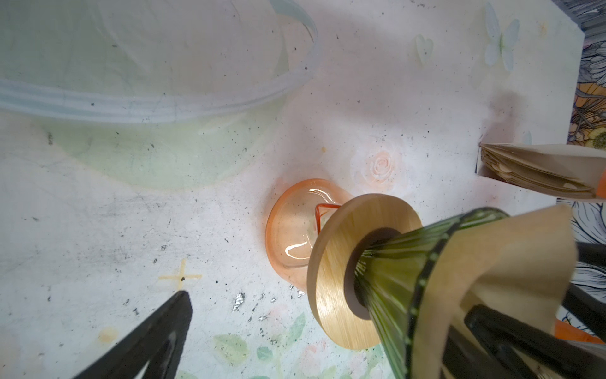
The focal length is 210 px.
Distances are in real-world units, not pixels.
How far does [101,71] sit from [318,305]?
21.2 centimetres

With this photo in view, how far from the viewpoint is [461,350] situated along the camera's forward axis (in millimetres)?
63

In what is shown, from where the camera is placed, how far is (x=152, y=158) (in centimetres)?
17.1

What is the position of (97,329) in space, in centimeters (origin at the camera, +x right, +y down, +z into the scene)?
(-15.6, 10.8, 16.8)

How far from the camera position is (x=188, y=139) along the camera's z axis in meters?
0.18

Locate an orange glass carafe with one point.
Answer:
[288, 235]

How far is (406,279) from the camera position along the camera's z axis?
8.4cm

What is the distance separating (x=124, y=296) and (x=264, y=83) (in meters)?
0.21

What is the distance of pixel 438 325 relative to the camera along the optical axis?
0.07m

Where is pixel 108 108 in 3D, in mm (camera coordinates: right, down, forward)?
(-138, -51, 157)

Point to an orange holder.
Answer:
(602,184)

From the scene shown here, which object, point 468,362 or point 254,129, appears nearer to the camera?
point 468,362

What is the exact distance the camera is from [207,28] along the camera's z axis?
178 mm

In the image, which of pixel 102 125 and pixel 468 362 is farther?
pixel 102 125

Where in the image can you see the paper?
[492, 262]

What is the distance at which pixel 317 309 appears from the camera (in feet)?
0.41

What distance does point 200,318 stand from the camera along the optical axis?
0.20 metres

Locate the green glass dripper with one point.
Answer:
(393, 272)

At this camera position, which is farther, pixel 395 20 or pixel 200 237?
pixel 395 20

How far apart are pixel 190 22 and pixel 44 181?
15.2 centimetres

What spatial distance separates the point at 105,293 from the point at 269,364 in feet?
0.57
